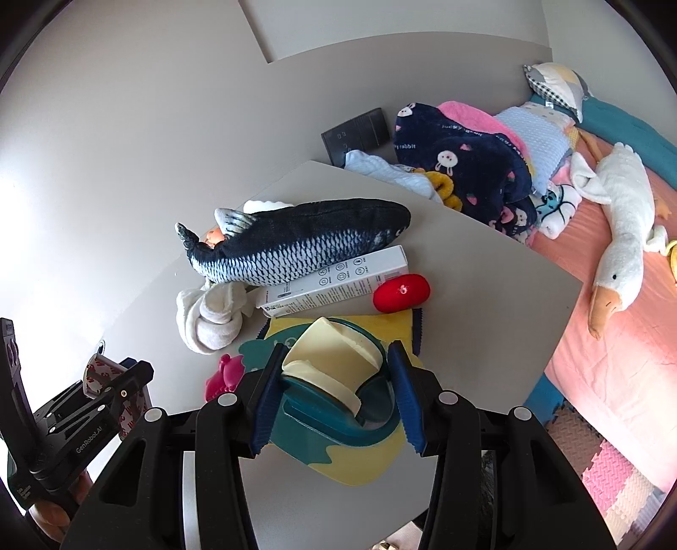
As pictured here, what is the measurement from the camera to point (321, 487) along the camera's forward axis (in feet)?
0.494

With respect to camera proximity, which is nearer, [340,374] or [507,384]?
[340,374]

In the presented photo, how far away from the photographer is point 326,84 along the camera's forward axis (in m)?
0.399

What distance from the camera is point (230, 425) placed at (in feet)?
0.211

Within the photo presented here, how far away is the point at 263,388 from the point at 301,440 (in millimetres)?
47

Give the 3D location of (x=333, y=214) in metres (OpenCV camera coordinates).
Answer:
(-0.004, -0.058, 0.212)

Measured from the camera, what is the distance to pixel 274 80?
1.122ft

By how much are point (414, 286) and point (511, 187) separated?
0.327 meters

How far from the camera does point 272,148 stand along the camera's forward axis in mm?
420

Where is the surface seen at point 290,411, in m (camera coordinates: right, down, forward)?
(-0.021, 0.057, 0.105)

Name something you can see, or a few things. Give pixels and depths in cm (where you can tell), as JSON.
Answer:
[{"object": "yellow wrapper", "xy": [389, 323], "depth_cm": 19.7}, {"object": "teal-and-yellow package", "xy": [338, 427], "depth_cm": 10.0}, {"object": "white box", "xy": [338, 283], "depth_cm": 22.6}, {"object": "bed", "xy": [590, 342]}]

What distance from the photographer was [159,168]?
0.314 metres

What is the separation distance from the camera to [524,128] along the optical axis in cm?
54.2

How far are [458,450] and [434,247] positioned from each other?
0.227 metres

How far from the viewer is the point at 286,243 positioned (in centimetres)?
20.7

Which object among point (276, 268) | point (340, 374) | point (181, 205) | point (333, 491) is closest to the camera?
point (340, 374)

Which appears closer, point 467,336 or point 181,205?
point 467,336

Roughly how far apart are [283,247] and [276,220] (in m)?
0.023
